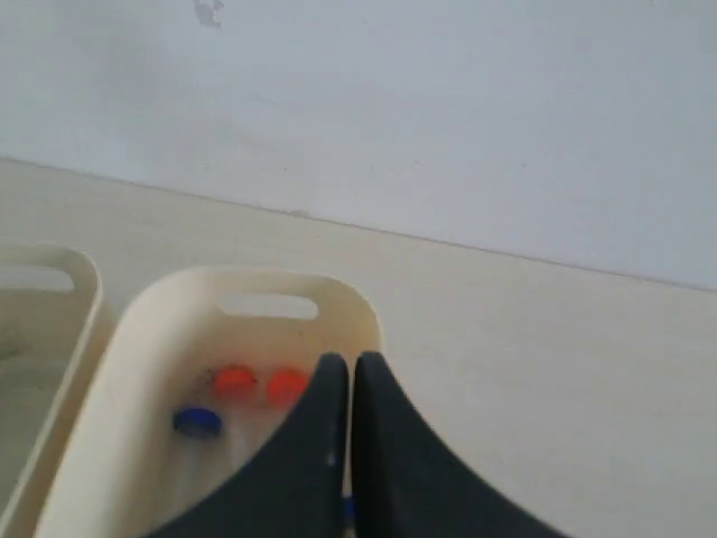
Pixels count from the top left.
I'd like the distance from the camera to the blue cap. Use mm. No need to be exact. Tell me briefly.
450 millimetres, roughly.
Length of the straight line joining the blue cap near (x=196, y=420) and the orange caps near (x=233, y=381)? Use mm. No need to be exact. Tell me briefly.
Just about 45 millimetres.
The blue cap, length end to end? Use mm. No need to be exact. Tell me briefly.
Maybe 39 millimetres.
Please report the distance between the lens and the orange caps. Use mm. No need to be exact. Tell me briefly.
I'd say 481 millimetres.
